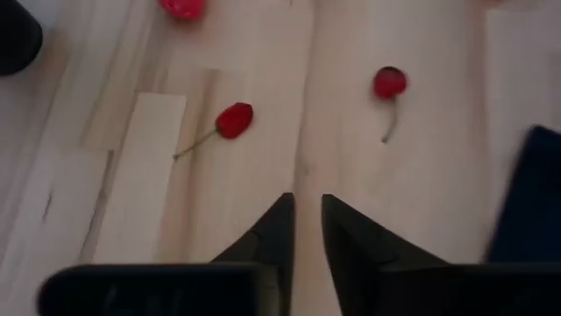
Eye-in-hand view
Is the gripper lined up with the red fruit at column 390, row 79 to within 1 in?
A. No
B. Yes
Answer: A. No
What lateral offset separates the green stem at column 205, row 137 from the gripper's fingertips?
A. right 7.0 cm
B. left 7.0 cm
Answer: B. left 7.0 cm
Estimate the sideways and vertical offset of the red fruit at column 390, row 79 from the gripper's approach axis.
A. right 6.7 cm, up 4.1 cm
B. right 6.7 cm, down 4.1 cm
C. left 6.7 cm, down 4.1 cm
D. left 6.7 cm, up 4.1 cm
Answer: A. right 6.7 cm, up 4.1 cm
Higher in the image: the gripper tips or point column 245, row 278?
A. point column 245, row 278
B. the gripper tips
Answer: B. the gripper tips
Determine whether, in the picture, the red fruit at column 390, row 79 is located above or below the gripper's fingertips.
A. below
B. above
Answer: B. above
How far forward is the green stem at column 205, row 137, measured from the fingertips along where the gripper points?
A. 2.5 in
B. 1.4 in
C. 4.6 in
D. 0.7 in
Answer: C. 4.6 in
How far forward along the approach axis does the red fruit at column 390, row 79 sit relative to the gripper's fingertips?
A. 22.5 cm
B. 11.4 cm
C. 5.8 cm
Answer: B. 11.4 cm
